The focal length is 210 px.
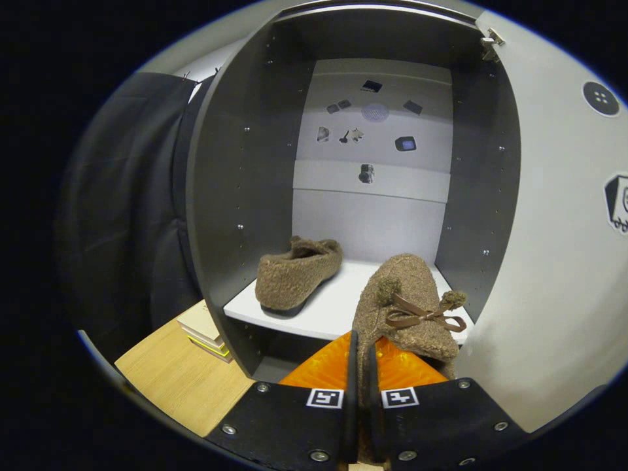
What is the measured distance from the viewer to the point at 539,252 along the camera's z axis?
0.304ft

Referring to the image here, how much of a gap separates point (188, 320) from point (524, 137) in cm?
73.2

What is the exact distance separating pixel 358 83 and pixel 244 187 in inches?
14.76

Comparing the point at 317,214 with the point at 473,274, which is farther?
the point at 317,214

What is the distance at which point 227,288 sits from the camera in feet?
0.89

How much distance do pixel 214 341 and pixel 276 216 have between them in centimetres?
35.6

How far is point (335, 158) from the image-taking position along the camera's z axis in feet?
1.35

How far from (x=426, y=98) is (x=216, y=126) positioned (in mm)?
417

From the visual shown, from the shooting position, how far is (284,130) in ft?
1.19

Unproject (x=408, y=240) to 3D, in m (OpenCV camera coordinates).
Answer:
(0.192, 0.011, 0.408)

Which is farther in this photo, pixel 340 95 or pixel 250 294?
pixel 340 95

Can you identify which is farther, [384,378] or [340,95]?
[340,95]

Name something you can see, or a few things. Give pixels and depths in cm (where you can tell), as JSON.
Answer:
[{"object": "wooden floor", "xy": [184, 380]}, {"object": "white back panel", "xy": [371, 157], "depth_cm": 39.2}, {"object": "white shelf", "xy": [335, 307], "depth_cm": 26.2}, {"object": "shoe cabinet", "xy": [243, 182], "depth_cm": 28.4}]

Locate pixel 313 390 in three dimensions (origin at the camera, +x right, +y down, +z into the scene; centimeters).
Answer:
(-0.5, 7.0, 6.4)

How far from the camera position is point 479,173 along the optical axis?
228 mm

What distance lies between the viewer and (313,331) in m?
0.22

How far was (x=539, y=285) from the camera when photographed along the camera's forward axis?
0.09m

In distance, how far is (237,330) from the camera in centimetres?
28.7
